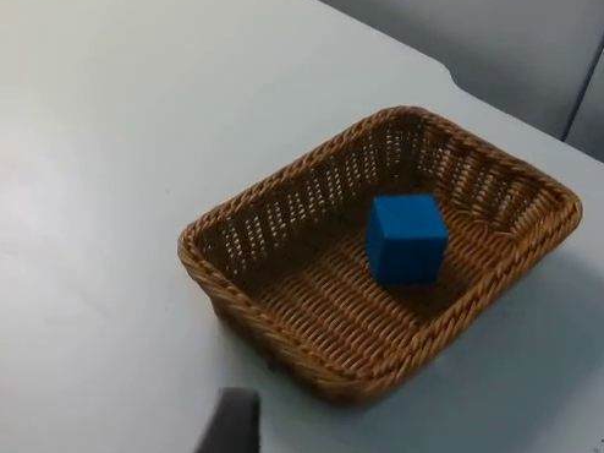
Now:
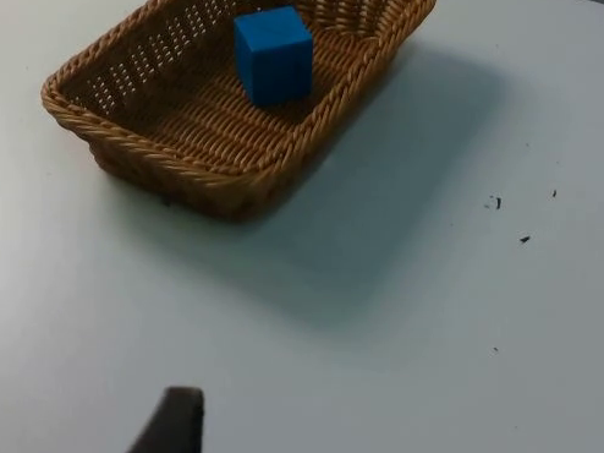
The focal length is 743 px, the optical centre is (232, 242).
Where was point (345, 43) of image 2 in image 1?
[478, 233]
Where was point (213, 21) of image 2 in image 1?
[350, 183]
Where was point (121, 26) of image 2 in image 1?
[264, 184]
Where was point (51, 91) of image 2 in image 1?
[188, 242]
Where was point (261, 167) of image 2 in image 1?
[375, 375]
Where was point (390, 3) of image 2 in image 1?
[532, 206]
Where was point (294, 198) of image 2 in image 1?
[398, 393]
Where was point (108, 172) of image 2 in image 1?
[222, 320]
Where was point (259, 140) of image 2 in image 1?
[375, 321]
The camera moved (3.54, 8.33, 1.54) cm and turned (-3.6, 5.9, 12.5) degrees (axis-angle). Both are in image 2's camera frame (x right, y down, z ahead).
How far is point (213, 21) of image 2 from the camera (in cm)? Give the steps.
Match in image 1: (350, 183)
Lens distortion: small
Corrected for the turn = (350, 183) rotated by (3.6, -5.9, -12.5) degrees = (253, 121)
Disparity in y = 121 - 21 = 100 px
Pixels from centre = 121 - 242 = -121 px
Depth = (focal length * move down - pixels from centre * move ahead) / disparity = (743 * 8.33 - (-121) * 1.54) / 100 = (6189.19 - (-186.34)) / 100 = 6375.53 / 100 = 63.8 cm
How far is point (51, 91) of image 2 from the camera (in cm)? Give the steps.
Match in image 1: (188, 242)
Lens distortion: small
Corrected for the turn = (188, 242) rotated by (3.6, -5.9, -12.5) degrees = (107, 213)
Disparity in y = 213 - 91 = 122 px
Pixels from centre = 213 - 242 = -29 px
Depth = (focal length * move down - pixels from centre * move ahead) / disparity = (743 * 8.33 - (-29) * 1.54) / 122 = (6189.19 - (-44.66)) / 122 = 6233.85 / 122 = 51.1 cm
